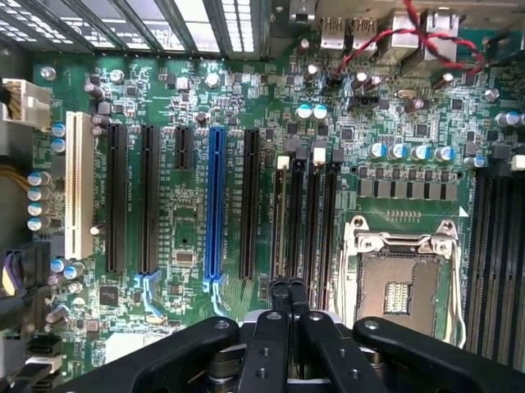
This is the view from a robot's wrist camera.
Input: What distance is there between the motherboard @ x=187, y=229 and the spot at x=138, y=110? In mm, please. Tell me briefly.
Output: Straight-line distance, the motherboard @ x=187, y=229 to the spot at x=138, y=110: 79 mm.
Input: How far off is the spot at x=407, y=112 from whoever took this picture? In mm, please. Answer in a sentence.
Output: The spot at x=407, y=112 lies at roughly 196 mm from the camera.
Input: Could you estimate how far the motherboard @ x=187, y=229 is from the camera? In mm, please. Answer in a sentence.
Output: The camera's distance to the motherboard @ x=187, y=229 comes out to 202 mm.
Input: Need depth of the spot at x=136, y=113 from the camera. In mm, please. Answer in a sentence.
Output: The range from the camera to the spot at x=136, y=113 is 197 mm.
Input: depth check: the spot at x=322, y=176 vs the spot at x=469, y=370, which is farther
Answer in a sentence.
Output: Given the spot at x=322, y=176 and the spot at x=469, y=370, the farther one from the lens is the spot at x=322, y=176.
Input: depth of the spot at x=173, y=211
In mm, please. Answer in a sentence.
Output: The spot at x=173, y=211 lies at roughly 201 mm from the camera.
